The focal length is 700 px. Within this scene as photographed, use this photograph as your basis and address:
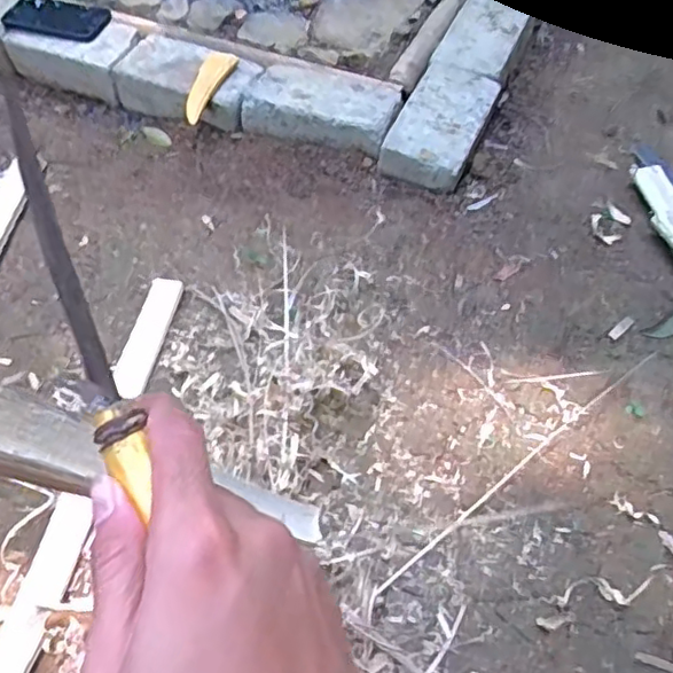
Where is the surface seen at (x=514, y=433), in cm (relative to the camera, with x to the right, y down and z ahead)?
(18.5, 10.2, 72.9)

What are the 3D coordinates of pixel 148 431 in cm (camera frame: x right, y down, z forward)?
(-6.4, 3.2, 23.6)

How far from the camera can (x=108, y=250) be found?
922mm

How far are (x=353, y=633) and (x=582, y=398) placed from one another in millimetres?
340

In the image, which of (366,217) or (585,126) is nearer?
(366,217)

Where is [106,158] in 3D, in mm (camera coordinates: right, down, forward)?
(-340, -262, 1028)

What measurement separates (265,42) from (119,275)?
1.505ft

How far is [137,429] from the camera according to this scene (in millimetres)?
238

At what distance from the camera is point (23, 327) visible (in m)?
0.858

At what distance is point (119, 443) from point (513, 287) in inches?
26.36

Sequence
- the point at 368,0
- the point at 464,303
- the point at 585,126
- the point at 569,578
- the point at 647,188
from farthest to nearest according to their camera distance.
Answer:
the point at 368,0, the point at 585,126, the point at 647,188, the point at 464,303, the point at 569,578

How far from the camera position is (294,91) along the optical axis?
96.3 cm

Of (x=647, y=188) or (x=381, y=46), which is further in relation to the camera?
(x=381, y=46)

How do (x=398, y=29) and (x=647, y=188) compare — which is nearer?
(x=647, y=188)

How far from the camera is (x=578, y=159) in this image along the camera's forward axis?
3.199 feet

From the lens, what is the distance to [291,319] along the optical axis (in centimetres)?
80.1

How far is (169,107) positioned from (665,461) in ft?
2.643

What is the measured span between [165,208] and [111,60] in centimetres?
26.6

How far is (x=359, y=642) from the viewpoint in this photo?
1.996ft

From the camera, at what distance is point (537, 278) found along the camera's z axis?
33.11 inches

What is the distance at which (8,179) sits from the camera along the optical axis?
3.272 feet

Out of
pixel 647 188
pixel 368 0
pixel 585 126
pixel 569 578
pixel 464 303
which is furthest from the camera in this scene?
pixel 368 0

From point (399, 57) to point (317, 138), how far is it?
219mm
